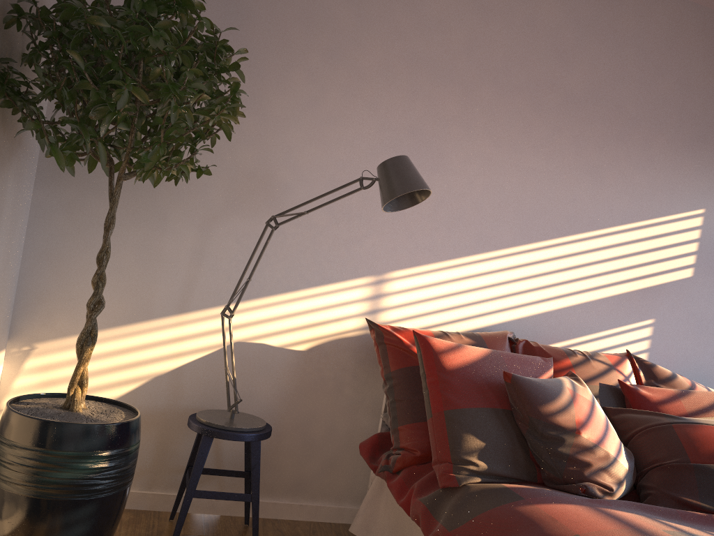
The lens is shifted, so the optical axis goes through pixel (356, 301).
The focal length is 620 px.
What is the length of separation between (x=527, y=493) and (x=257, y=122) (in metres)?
1.86

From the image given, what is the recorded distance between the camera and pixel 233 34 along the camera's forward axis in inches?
104

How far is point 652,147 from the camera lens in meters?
3.27

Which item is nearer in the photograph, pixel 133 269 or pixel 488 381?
pixel 488 381

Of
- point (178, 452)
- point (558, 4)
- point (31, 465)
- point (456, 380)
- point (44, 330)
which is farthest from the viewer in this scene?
point (558, 4)

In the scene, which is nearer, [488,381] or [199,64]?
[199,64]

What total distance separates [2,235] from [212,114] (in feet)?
2.99

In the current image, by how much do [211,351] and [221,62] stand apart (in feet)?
3.98

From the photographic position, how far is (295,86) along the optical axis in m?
2.74

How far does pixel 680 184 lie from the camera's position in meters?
3.33

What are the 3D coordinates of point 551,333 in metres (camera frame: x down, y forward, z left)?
(0.16, 3.17, -1.00)

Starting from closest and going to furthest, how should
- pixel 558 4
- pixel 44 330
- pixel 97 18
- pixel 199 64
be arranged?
1. pixel 97 18
2. pixel 199 64
3. pixel 44 330
4. pixel 558 4

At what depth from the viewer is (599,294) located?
3233 millimetres

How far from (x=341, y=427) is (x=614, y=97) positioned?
85.8 inches

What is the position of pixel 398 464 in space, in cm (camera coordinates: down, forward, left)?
(64, 243, -16)

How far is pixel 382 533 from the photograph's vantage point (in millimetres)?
2667

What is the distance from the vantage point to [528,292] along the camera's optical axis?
3.12 meters

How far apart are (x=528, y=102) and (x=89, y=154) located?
2048mm

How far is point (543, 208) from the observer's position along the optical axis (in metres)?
3.11

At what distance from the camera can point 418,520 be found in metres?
2.14

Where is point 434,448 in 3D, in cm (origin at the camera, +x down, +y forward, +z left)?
(54, 228, -28)

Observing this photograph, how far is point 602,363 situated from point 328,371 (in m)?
1.30
